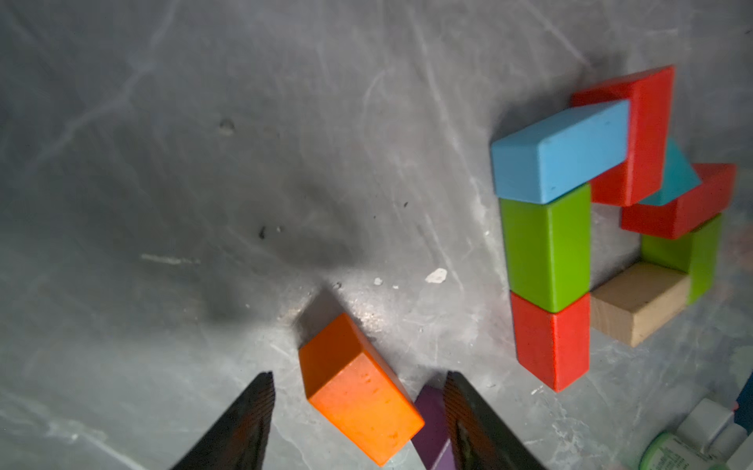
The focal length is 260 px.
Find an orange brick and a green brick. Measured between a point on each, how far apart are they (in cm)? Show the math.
Orange brick: pixel (357, 392), depth ≈ 10.9 cm
Green brick: pixel (547, 230), depth ≈ 12.9 cm
Gap across the image ≈ 11.2 cm
Depth gap = 12.9 - 10.9 = 2.0 cm
Distance = sqrt(gap across the image^2 + depth gap^2) = sqrt(11.2^2 + 2.0^2) = 11.4 cm
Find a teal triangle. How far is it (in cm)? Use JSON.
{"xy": [681, 178], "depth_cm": 15.3}
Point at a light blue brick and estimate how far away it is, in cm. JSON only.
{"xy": [563, 150], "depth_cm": 11.9}
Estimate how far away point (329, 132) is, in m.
0.111
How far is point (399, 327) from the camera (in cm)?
14.7
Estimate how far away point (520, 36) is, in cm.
12.9
